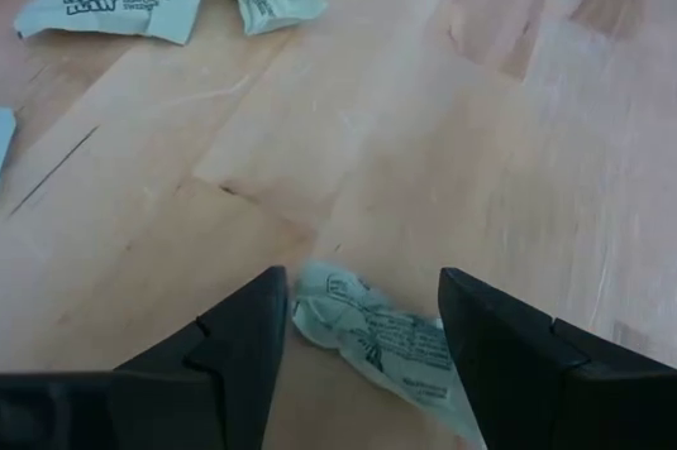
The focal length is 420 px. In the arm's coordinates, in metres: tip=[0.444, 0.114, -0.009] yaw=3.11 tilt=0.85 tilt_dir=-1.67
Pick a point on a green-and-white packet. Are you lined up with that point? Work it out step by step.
Green-and-white packet: pixel (156, 15)
Where the gripper would land if lowered vertically: (372, 289)
Error right in the picture ≈ -0.072 m
Error up in the picture ≈ 0.093 m
Picture right, in the arm's axes = (cos(yaw), sin(yaw)) = (cos(3.11), sin(3.11)) = (-1.000, 0.032)
Picture up, in the arm's axes = (-sin(yaw), cos(yaw)) = (-0.032, -1.000)
Move = error right × picture right + error up × picture up = -0.072 × (-1.000, 0.032) + 0.093 × (-0.032, -1.000) = (0.069, -0.095) m
Goal = tip + move = (0.444, 0.114) + (0.069, -0.095) = (0.513, 0.019) m
Distance to move = √(0.069² + (-0.095)²) = 0.117 m
Lined up (within 0.02 m)? 0.117 ≥ 0.02, so no
